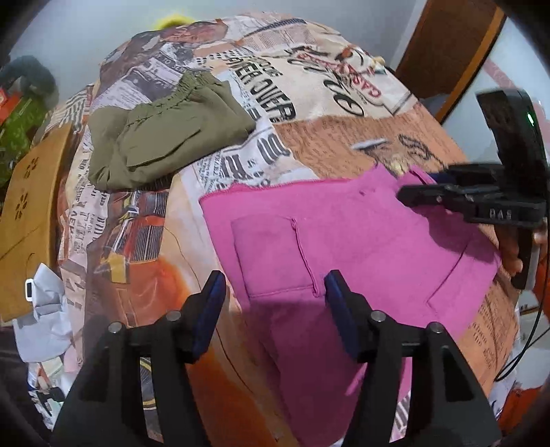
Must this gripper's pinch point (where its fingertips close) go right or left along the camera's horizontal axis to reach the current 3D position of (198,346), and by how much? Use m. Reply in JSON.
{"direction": "left", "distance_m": 0.029}

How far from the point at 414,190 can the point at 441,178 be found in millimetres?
55

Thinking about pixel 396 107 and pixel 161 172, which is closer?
pixel 161 172

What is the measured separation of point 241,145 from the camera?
0.264 metres

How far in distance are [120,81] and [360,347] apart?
62.7cm

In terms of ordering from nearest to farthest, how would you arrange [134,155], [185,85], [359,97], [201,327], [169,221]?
[201,327] < [169,221] < [134,155] < [185,85] < [359,97]

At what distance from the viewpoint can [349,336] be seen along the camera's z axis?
0.232ft

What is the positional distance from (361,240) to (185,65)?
55.7cm

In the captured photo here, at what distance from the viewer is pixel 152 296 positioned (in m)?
0.185

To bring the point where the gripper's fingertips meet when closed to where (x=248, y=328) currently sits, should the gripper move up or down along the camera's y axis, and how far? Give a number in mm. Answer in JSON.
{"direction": "down", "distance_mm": 39}

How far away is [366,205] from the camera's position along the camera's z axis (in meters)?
0.161

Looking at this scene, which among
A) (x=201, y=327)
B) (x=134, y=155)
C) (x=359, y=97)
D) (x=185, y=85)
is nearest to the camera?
(x=201, y=327)

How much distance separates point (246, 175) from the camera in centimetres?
23.9

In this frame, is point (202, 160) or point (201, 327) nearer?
point (201, 327)

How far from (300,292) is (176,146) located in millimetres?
240

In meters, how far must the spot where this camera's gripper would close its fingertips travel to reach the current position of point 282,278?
0.007

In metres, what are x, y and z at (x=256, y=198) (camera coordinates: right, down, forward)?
(-0.016, -0.018, 0.168)

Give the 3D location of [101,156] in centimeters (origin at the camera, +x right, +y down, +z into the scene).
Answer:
(-26.6, -9.9, 22.9)

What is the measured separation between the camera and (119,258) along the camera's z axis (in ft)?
0.650

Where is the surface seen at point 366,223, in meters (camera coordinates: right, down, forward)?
(0.069, 0.001, 0.150)

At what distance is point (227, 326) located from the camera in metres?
0.136

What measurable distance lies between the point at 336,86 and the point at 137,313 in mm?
440

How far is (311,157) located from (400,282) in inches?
6.98

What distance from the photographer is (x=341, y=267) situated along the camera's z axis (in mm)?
131

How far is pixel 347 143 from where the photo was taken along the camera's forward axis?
0.284m

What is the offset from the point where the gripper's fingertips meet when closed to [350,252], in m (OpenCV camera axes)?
(0.051, -0.013, 0.007)
